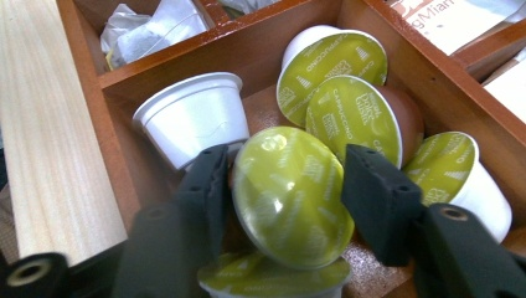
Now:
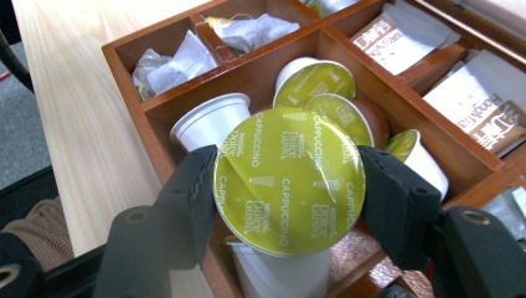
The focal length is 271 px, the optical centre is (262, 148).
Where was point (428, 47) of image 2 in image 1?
[493, 19]
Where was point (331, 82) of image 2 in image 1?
[357, 61]
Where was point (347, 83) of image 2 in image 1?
[378, 64]
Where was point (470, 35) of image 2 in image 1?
out of view
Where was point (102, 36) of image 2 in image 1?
out of view
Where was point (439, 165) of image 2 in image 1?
[499, 186]
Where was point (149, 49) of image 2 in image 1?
[122, 4]
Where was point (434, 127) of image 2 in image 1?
[503, 134]
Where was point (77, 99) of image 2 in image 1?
[40, 65]
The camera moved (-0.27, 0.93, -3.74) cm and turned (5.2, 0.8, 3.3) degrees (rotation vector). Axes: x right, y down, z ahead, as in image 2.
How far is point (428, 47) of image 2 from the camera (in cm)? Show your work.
In image 1: (493, 19)
Lens distortion: small
With the camera's turn undone = (493, 19) rotated by (-5.2, -0.8, -3.3) degrees = (471, 37)
Shift in x = 471 - 428 = 43 px
Pixels from centre = 471 - 262 = 209 px
Depth = (focal length * move right - pixels from centre * move ahead) / shift = (271 * (-0.27) - 209 * (-3.74)) / 43 = (-73.17 - (-781.66)) / 43 = 708.49 / 43 = 16.5 cm
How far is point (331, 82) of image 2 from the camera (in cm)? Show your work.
In image 1: (357, 61)
Lens distortion: small
With the camera's turn undone = (357, 61) rotated by (-5.2, -0.8, -3.3) degrees = (346, 83)
Shift in x = 346 - 331 = 15 px
Pixels from centre = 346 - 262 = 84 px
Depth = (focal length * move right - pixels from centre * move ahead) / shift = (271 * (-0.27) - 84 * (-3.74)) / 15 = (-73.17 - (-314.16)) / 15 = 240.99 / 15 = 16.1 cm
